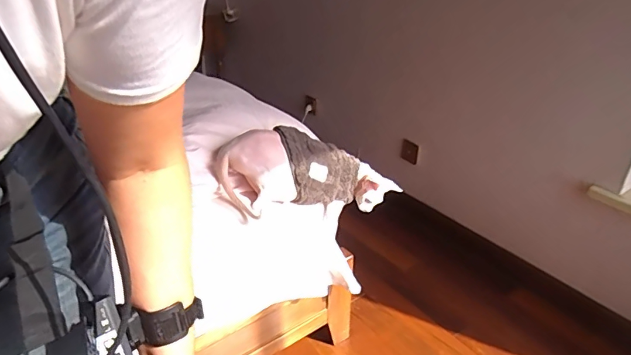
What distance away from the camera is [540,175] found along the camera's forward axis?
148.7cm

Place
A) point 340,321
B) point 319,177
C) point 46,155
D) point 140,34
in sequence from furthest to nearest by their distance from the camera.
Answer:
1. point 340,321
2. point 319,177
3. point 46,155
4. point 140,34

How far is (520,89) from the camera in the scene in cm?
150.2

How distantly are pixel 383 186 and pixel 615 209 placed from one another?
26.52 inches

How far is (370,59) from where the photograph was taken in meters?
2.024

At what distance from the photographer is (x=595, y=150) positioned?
1.290 m

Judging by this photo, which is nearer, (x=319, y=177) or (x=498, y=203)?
(x=319, y=177)

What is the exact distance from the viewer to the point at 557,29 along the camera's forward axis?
1.314m

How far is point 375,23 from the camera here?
196.4 cm

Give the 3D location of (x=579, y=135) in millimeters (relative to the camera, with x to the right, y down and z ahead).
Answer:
(776, -123, 1336)

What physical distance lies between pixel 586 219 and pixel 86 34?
148.8 cm

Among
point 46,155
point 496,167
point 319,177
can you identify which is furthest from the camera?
point 496,167

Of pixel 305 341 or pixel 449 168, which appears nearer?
pixel 305 341

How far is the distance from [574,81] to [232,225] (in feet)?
3.460

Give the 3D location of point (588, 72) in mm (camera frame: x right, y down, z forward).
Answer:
(752, -290, 1254)

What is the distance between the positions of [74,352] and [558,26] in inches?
55.64

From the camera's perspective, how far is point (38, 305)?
387 mm

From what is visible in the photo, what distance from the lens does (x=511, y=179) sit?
5.246 ft

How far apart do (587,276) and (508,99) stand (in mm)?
624

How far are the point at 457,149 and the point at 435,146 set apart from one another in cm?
10.0

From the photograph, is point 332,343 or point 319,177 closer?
point 319,177

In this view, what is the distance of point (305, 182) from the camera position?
1.023 metres

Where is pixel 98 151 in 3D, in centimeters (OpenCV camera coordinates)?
(-17.8, -2.1, 36.4)
